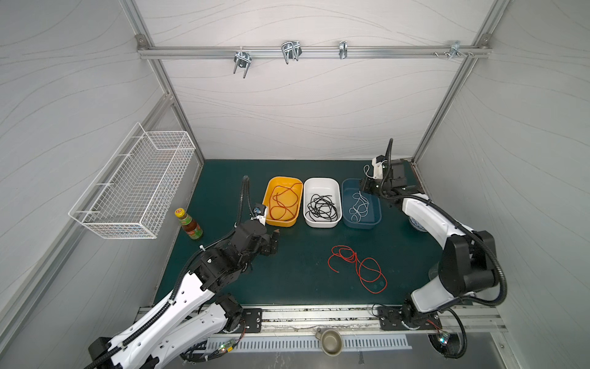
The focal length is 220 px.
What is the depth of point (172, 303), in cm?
44.0
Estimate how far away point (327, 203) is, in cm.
105.8
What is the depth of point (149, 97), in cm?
84.2
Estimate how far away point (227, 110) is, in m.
1.025
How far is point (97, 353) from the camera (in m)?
0.394
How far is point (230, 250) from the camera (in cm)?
52.4
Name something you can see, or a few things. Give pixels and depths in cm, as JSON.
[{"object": "tangled cable bundle", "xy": [368, 271], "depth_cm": 85.8}, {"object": "white vented cable duct", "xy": [239, 345], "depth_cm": 70.8}, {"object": "olive green cup", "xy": [332, 341], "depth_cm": 70.3}, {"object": "sauce bottle yellow cap", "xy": [190, 226], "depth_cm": 85.3}, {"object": "small metal bracket", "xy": [343, 51], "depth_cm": 80.1}, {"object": "white wire basket", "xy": [133, 195], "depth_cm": 69.3}]
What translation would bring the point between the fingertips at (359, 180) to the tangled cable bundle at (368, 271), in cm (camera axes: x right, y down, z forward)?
1.7, 34.4, -5.7
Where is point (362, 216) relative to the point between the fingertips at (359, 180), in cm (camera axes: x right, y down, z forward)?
3.5, 15.7, 9.0
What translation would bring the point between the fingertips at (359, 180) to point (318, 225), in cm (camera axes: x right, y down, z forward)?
-16.3, 19.4, 6.5
